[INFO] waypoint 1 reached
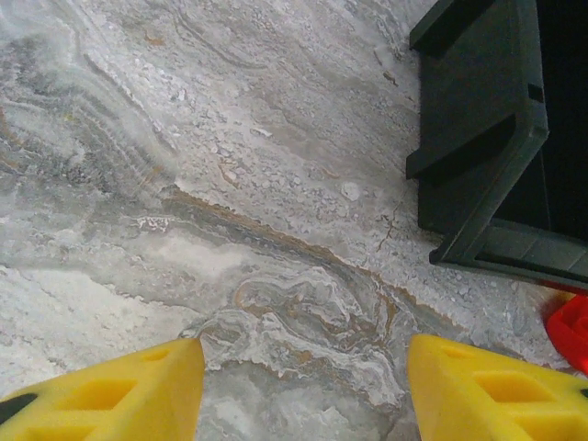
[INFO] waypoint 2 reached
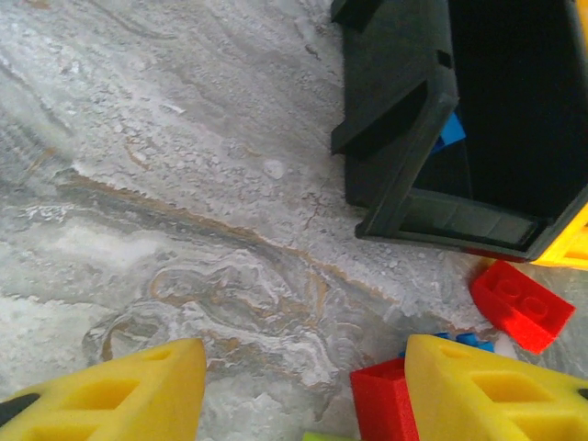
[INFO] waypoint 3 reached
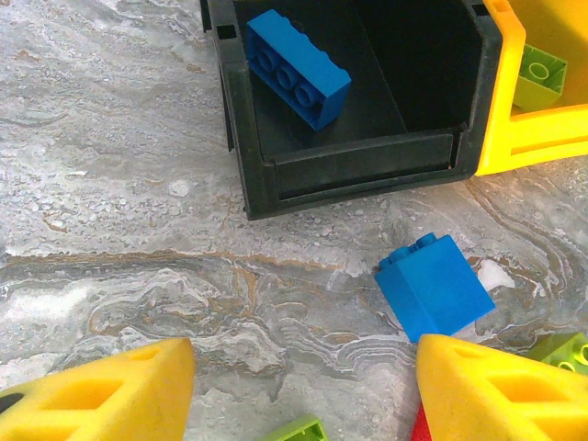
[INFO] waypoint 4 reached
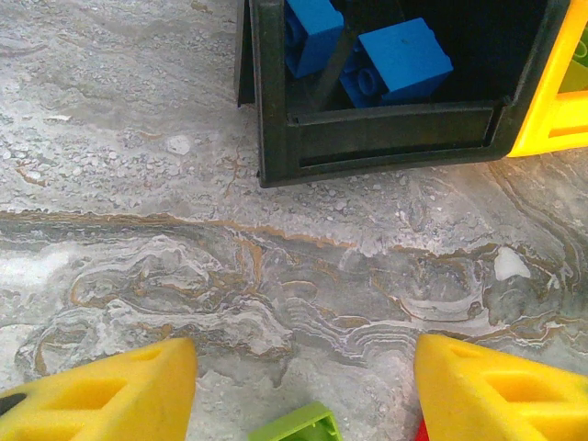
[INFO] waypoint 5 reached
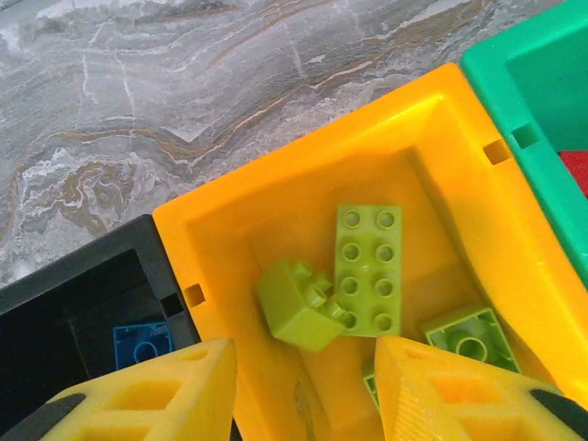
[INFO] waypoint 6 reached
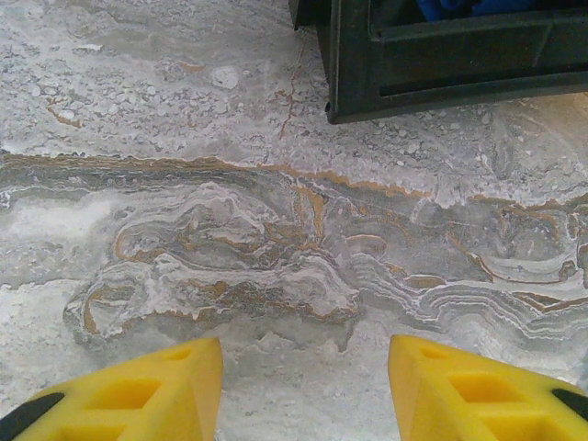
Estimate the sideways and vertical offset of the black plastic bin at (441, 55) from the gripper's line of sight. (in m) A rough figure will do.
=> 0.04 meters right; 0.07 meters up
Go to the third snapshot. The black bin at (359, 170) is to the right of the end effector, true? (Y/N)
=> Y
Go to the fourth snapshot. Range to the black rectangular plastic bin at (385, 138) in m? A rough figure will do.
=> about 0.15 meters
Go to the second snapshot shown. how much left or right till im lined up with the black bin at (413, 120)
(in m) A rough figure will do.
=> 0.04 meters right
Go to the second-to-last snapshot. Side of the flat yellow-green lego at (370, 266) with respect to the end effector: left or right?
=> right
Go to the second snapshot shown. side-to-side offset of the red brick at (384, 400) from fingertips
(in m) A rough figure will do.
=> 0.03 meters right
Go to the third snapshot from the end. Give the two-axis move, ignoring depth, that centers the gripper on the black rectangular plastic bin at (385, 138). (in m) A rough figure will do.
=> 0.03 meters right; 0.04 meters up
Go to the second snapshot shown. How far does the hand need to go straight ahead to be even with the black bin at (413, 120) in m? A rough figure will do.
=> about 0.08 meters
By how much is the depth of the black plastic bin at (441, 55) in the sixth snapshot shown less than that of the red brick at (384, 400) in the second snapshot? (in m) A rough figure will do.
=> 0.03 meters
